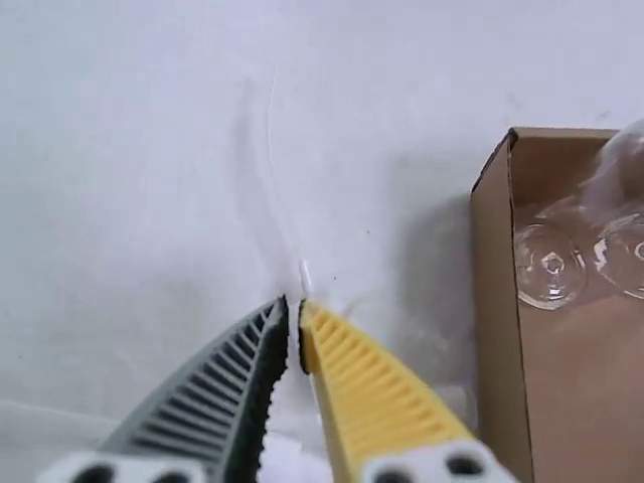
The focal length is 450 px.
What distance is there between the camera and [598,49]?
0.231 meters

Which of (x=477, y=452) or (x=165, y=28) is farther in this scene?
(x=165, y=28)

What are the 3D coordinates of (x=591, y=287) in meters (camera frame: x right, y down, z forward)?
(0.114, 0.019, 0.194)

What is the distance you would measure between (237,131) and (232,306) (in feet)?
0.267

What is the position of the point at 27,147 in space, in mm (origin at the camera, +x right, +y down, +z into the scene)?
(-133, -43, 205)

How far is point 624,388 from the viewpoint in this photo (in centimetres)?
17.8

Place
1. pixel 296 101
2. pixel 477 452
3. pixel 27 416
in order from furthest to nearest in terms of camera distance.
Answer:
pixel 296 101, pixel 27 416, pixel 477 452

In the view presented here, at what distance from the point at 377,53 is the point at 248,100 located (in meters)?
0.068

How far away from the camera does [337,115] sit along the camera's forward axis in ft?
0.701

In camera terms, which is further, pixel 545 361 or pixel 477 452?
pixel 545 361

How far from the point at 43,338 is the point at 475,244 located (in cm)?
18.0

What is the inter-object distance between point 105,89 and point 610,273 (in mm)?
242

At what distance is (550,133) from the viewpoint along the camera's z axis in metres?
0.163

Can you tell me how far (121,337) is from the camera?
179mm

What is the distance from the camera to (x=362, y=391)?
98 millimetres

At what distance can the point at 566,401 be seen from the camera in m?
0.179

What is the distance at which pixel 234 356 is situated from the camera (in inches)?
4.26

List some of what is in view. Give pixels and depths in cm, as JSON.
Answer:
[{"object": "thin tube", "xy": [305, 271], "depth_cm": 19.0}]
